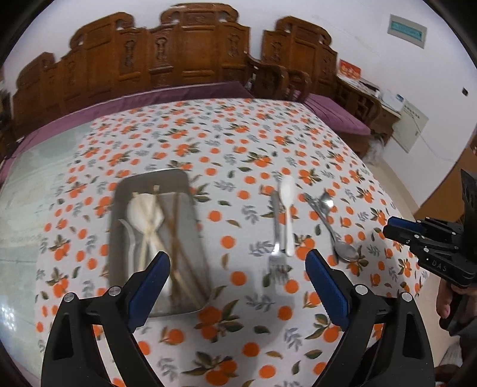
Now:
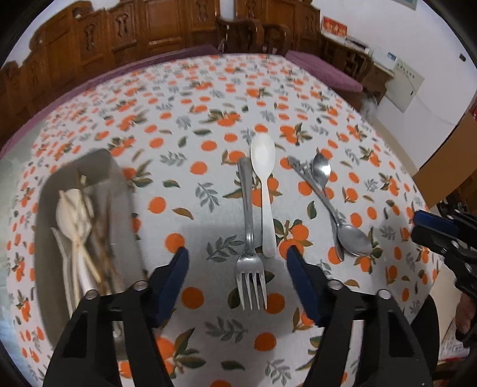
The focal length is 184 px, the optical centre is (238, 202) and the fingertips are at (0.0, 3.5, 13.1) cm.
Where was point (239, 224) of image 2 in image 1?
[271, 234]
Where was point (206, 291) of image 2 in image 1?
[247, 275]
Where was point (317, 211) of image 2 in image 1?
[321, 231]
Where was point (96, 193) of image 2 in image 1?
[163, 200]
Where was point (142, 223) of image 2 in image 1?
[204, 226]
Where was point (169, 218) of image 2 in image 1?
[224, 225]
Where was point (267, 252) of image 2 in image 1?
[289, 253]
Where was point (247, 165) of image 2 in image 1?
[276, 196]
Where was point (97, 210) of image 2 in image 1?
[166, 213]
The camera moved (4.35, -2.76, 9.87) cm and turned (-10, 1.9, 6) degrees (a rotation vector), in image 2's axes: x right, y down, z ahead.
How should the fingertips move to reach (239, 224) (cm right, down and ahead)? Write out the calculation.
Same point in image 1: (271, 234)
Lens distortion: small
With the camera's turn undone = (271, 234) rotated by (10, -1.9, -6) degrees = (266, 198)
Shift in x = 266 - 239 = 27 px
Pixels from centre = 266 - 238 = 28 px
Depth = (focal length * move right - pixels from centre * move ahead) / shift = (184 * 4.35 - 28 * 9.87) / 27 = (800.4 - 276.36) / 27 = 524.04 / 27 = 19.4 cm
Right of the camera = (x - centre x) * depth / focal length = (239 - 238) * 19.4 / 184 = 0.1 cm
Down from the camera = (y - centre y) * depth / focal length = (224 - 202) * 19.4 / 184 = 2.3 cm
Offset = (right, down, depth) - fingertips = (0.1, 2.3, 19.4) - (0.0, 3.5, 13.1) = (0.1, -1.2, 6.3) cm
Is that point where the fingertips would close? no
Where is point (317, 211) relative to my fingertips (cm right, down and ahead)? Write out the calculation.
Same point in image 1: (321, 231)
Lens distortion: too large to triangulate
Estimated depth ~ 20.6 cm
Right of the camera ~ 9.6 cm
Down from the camera ~ 1.1 cm
Offset = (right, down, depth) - fingertips = (9.6, 1.1, 20.6) - (0.0, 3.5, 13.1) = (9.6, -2.4, 7.5) cm
Is that point where the fingertips would close? no
